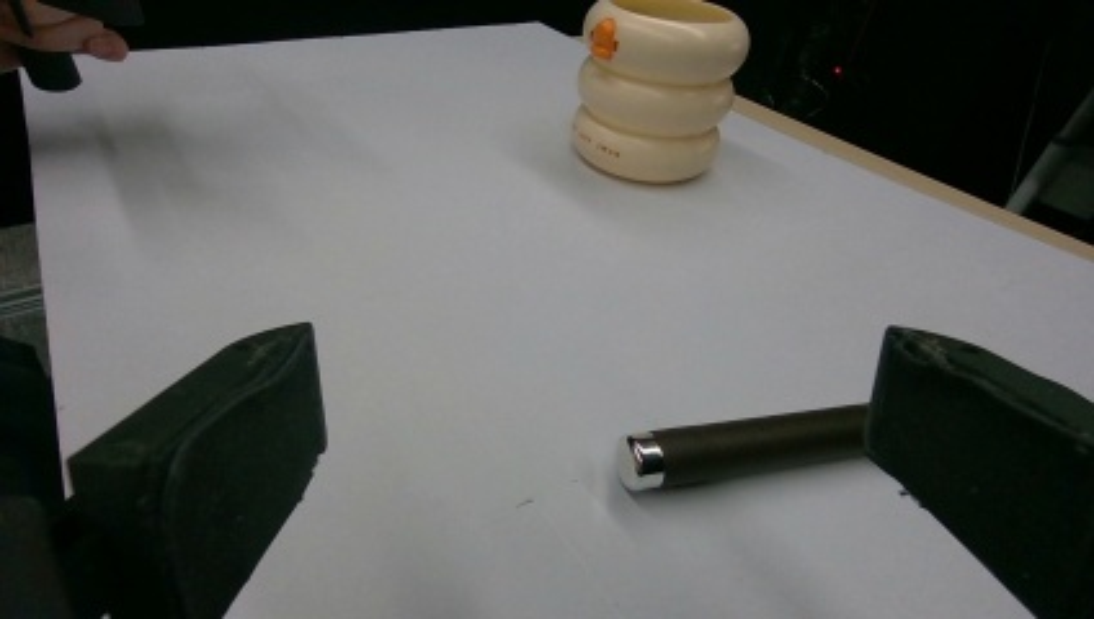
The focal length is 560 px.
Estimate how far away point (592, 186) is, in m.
0.364
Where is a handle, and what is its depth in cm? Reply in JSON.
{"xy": [749, 447], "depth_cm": 19.1}
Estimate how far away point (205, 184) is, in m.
0.324
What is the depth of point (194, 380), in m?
0.068
